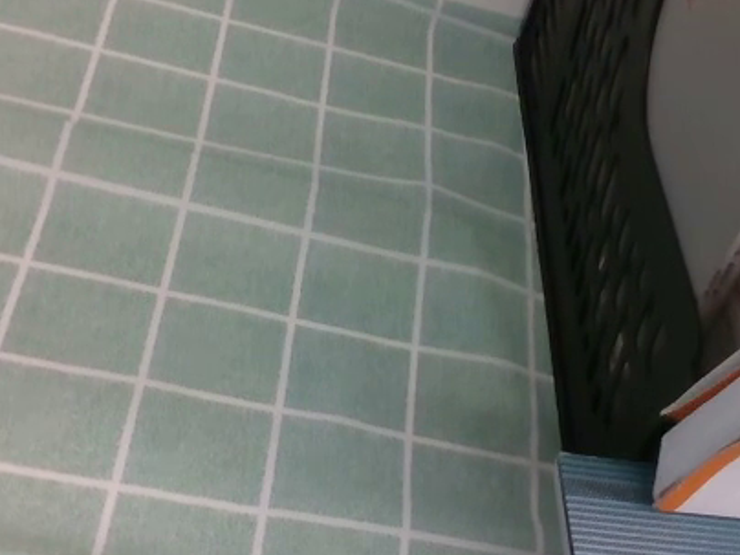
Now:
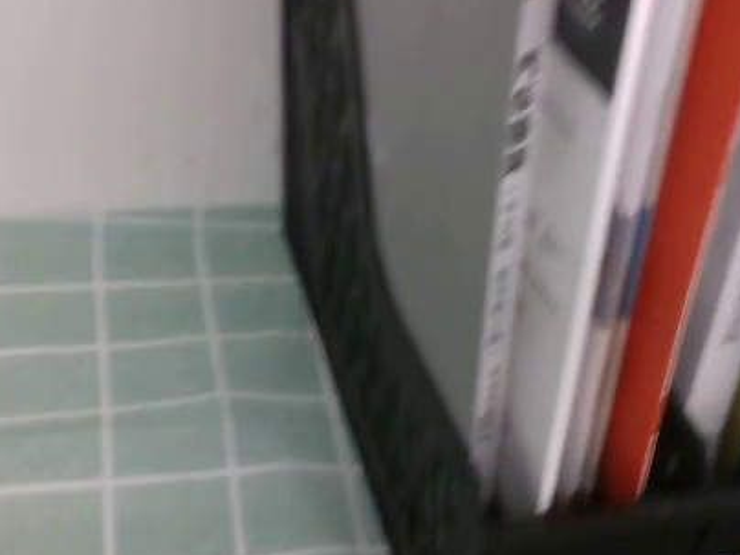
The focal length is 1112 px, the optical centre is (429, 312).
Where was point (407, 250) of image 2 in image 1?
[691, 80]
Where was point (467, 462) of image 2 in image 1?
[690, 309]
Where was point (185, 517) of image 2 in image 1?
[370, 289]
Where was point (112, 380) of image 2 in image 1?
[327, 140]
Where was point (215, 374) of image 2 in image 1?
[423, 165]
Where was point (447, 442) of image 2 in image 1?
[671, 285]
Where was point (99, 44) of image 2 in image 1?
out of view
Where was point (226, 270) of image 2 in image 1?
[452, 68]
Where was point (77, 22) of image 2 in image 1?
out of view
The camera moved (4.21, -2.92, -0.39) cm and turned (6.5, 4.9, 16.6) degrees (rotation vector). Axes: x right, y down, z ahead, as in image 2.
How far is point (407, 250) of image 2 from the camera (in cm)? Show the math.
In image 1: (691, 80)
Lens distortion: small
Corrected for the turn = (691, 80) rotated by (-6.5, -4.9, -16.6) degrees = (533, 161)
Shift in x = 533 - 407 = 126 px
Pixels from centre = 533 - 429 = 104 px
Depth = (focal length × move right - pixels from centre × move ahead) / shift = (1112 × 4.21 - 104 × (-0.39)) / 126 = (4681.52 - (-40.56)) / 126 = 4722.08 / 126 = 37.5 cm
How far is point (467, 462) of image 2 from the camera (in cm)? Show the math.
In image 1: (690, 309)
Lens distortion: small
Corrected for the turn = (690, 309) rotated by (-6.5, -4.9, -16.6) degrees = (600, 373)
Shift in x = 600 - 467 = 133 px
Pixels from centre = 600 - 429 = 171 px
Depth = (focal length × move right - pixels from centre × move ahead) / shift = (1112 × 4.21 - 171 × (-0.39)) / 133 = (4681.52 - (-66.69)) / 133 = 4748.21 / 133 = 35.7 cm
